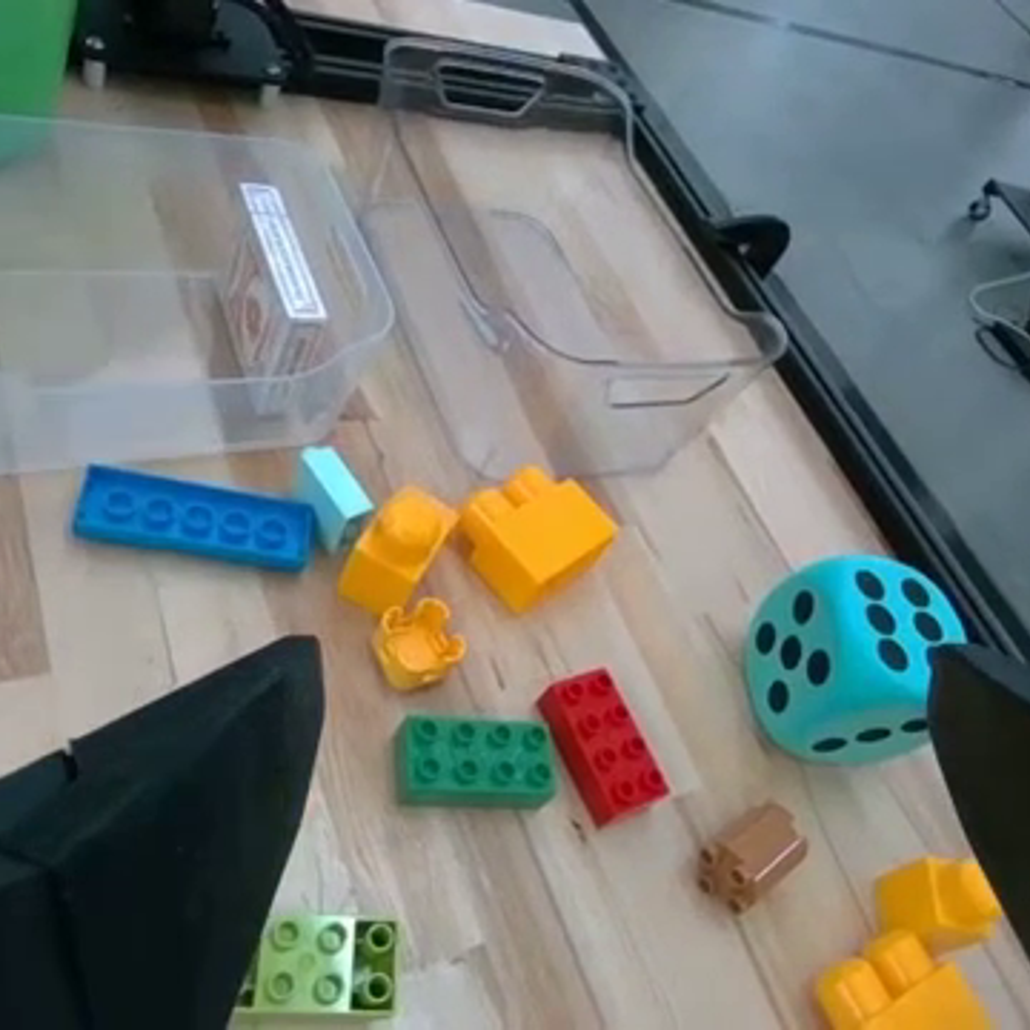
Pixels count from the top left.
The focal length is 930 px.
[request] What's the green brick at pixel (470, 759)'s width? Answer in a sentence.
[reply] My estimate is 35 millimetres.
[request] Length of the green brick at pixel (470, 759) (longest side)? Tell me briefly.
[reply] Approximately 65 millimetres.
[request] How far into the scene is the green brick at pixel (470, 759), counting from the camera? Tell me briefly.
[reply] Depth: 382 millimetres.
